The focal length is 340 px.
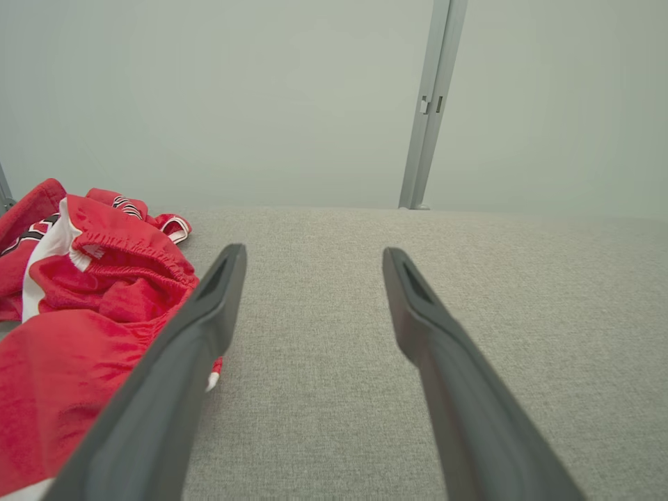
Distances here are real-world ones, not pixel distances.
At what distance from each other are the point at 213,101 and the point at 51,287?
55.3cm

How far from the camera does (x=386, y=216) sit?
1.575 feet

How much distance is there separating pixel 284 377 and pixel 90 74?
721 mm

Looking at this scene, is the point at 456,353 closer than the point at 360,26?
Yes

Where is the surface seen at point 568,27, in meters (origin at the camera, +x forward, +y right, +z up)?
(0.683, 0.463, 0.441)

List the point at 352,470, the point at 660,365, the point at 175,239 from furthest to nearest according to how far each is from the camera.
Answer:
the point at 175,239 > the point at 660,365 > the point at 352,470

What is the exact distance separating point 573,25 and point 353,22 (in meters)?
0.440

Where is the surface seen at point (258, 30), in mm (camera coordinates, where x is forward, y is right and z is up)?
(608, -141, 413)

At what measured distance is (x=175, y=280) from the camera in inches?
9.31

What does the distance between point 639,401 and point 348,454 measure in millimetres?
214

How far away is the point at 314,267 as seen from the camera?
34.8 centimetres

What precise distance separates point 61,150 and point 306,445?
2.653 feet

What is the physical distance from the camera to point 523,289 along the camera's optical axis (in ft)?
1.142

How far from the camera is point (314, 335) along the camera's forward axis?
0.271 meters

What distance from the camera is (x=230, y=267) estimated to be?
0.294 ft

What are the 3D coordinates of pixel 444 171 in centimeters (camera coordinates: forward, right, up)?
(81.1, 25.3, 18.4)

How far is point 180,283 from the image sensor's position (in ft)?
0.773

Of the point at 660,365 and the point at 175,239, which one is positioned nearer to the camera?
the point at 660,365

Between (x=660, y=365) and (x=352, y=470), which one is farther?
(x=660, y=365)

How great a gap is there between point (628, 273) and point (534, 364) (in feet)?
0.748

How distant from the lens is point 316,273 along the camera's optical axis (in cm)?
33.9

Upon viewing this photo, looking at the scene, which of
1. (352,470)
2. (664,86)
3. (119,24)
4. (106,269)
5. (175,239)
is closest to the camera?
(352,470)

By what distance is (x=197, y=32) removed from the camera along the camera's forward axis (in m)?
0.594
